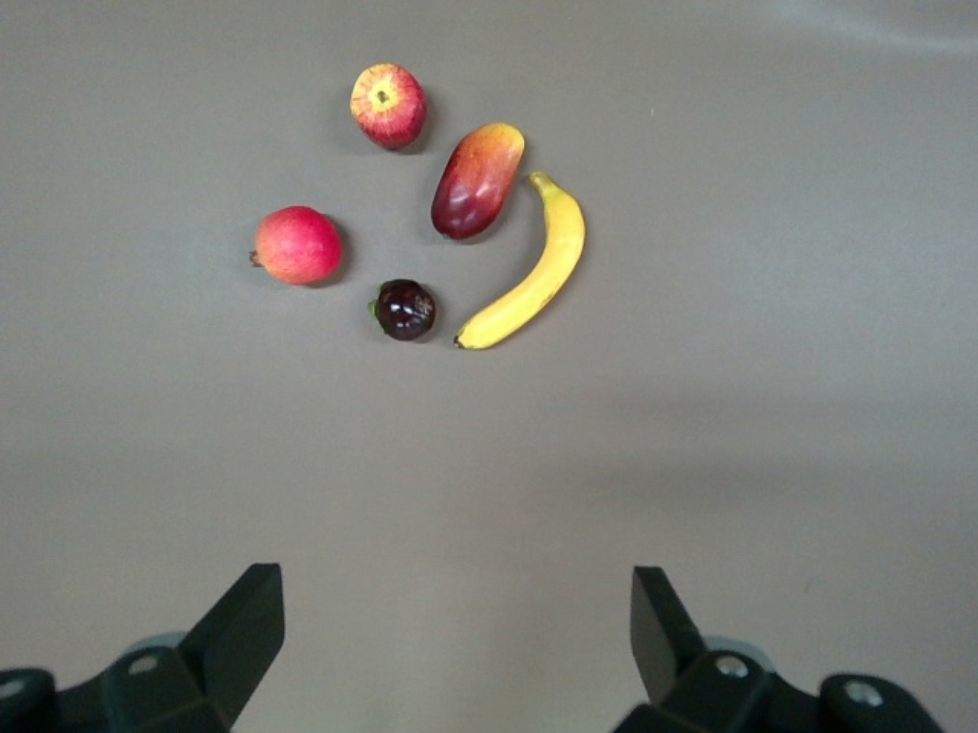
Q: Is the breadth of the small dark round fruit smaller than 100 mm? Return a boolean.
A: True
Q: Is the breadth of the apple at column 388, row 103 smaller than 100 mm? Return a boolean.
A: True
